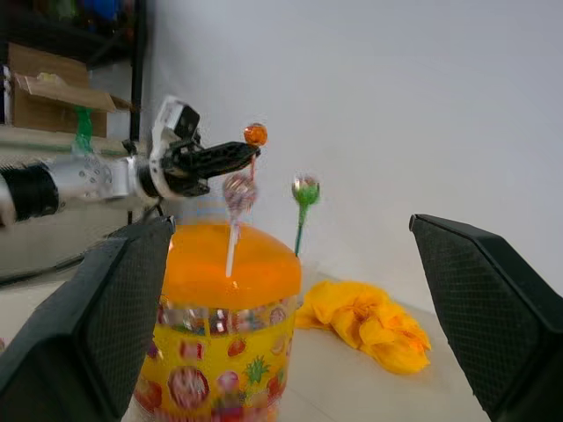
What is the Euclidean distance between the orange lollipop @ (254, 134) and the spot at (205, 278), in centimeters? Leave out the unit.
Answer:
11.9
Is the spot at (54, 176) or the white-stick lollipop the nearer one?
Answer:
white-stick lollipop
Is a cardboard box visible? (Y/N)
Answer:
Y
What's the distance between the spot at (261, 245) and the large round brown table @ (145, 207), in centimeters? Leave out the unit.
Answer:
not found
